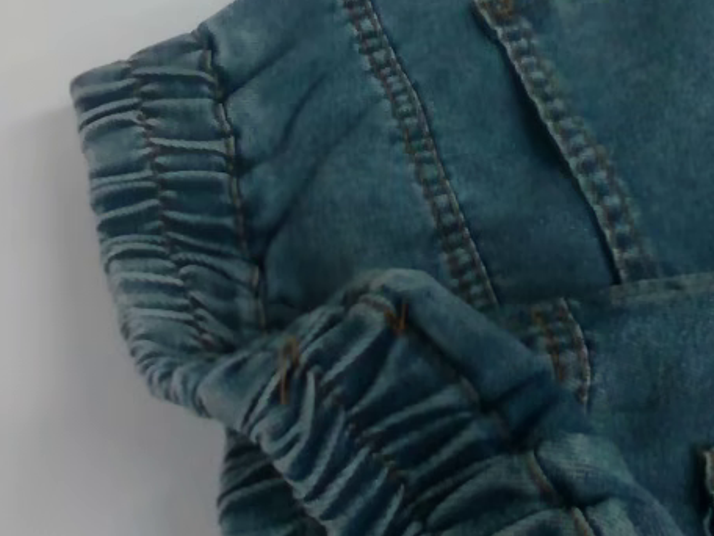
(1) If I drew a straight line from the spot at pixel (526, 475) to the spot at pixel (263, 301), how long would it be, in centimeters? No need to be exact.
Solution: About 8 cm
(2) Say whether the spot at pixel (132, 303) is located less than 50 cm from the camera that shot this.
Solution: Yes
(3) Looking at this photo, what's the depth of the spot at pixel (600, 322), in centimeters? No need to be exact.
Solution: About 24 cm
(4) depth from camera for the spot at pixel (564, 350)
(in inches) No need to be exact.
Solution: About 9 in
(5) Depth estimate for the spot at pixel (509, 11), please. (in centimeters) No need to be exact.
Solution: About 28 cm
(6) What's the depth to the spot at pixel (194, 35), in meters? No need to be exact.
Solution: About 0.26 m
